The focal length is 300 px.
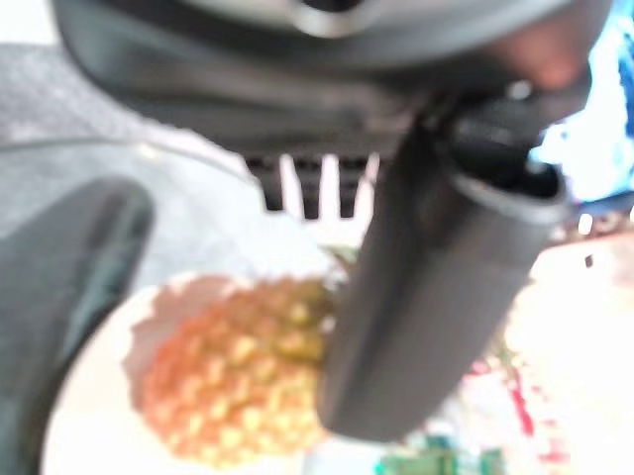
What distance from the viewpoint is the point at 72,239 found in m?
0.161

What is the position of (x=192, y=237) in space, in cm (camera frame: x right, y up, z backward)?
(-10.9, 1.0, -23.3)

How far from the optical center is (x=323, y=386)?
3.23 inches

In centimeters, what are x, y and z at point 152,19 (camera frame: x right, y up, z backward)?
(-2.3, 2.9, -3.7)

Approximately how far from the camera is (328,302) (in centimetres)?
13.6

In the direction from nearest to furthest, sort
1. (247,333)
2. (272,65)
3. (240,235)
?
(272,65) → (247,333) → (240,235)

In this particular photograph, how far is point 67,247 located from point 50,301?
0.099 feet

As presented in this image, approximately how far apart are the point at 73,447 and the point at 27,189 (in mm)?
125

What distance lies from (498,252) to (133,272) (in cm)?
20.2

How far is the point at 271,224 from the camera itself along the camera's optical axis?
330 mm

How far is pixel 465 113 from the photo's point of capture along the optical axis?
0.161 ft

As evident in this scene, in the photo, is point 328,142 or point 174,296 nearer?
point 328,142

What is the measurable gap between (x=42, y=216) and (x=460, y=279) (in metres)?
0.199

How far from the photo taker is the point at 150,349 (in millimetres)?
156

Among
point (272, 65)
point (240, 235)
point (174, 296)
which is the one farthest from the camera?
point (240, 235)

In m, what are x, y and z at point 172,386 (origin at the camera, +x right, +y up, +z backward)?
(-0.070, -0.060, -0.131)

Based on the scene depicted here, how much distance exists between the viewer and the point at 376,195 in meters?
0.060

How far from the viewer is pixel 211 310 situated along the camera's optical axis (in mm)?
143

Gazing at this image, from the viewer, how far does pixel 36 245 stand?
145 mm

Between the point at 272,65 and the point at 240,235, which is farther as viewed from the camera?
the point at 240,235

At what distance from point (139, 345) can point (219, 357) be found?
5.7 centimetres

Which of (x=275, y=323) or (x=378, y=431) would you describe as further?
(x=275, y=323)
